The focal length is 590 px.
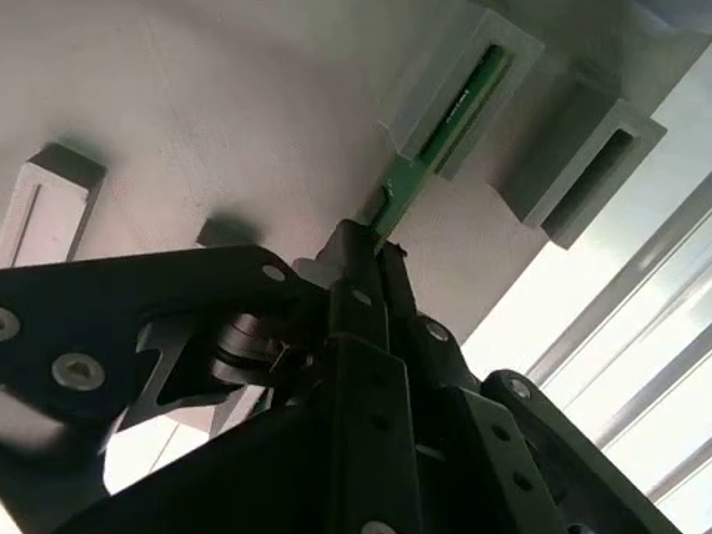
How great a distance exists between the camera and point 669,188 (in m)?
0.175

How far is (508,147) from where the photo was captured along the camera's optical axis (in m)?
0.159

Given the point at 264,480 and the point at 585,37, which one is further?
the point at 585,37

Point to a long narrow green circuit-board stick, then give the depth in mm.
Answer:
(406, 179), 152 mm

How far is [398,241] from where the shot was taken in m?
0.171

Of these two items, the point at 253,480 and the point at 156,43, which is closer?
the point at 253,480

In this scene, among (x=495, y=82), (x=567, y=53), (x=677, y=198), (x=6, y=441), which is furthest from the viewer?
(x=677, y=198)

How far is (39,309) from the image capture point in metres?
0.078

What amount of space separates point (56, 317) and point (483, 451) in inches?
2.56

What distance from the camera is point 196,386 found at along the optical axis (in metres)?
0.107

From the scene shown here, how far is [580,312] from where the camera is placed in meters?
0.195

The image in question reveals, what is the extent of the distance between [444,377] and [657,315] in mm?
115

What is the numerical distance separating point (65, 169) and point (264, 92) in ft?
0.182

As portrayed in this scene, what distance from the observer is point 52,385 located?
0.069m

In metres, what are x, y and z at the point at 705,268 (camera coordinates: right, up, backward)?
(0.109, -0.001, -0.189)

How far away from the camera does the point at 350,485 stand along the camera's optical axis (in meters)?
0.069

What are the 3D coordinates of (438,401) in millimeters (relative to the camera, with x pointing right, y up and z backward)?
(15, -24, -107)

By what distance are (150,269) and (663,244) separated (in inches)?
6.11
